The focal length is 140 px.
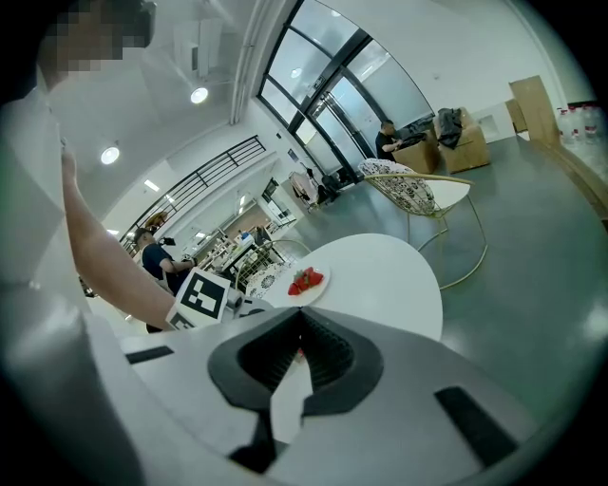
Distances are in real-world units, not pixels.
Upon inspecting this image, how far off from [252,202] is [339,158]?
11.277ft

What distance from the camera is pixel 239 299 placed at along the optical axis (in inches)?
8.22

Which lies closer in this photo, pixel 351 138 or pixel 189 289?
pixel 189 289

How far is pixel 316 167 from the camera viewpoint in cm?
424.3

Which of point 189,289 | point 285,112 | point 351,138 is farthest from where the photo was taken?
point 285,112

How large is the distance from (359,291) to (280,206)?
5431mm

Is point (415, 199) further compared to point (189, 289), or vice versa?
point (415, 199)

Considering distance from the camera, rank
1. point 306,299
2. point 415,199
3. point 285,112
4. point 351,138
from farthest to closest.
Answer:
1. point 285,112
2. point 351,138
3. point 415,199
4. point 306,299

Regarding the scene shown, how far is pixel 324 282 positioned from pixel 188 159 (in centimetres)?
576.4

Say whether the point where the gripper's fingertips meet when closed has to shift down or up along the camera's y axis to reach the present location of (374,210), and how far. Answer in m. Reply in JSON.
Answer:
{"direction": "up", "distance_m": 0.576}

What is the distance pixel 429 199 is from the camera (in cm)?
44.0

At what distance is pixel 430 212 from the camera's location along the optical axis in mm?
494

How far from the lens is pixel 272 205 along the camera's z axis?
539.7cm

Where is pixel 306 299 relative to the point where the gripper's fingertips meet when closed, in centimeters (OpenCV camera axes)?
(1.3, 8.5, 22.2)

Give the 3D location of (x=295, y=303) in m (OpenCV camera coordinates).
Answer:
(-0.020, 0.156, 0.347)

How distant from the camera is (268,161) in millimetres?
4755

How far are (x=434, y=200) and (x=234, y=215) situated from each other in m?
5.404

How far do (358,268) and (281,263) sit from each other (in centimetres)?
75.2

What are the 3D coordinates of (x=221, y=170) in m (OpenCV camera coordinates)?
(-2.739, -2.390, 4.132)

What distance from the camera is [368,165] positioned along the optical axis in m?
0.538

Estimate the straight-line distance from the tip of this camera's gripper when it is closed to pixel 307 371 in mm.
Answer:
169

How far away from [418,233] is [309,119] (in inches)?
152.52

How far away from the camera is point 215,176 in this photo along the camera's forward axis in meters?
4.027

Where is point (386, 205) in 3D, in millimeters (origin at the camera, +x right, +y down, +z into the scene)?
(1313, -579, 2072)

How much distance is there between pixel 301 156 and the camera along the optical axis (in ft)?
13.301

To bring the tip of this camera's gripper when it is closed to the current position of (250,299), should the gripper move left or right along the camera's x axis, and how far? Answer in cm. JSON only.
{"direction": "left", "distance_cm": 8.7}

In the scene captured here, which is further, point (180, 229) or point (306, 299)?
point (180, 229)
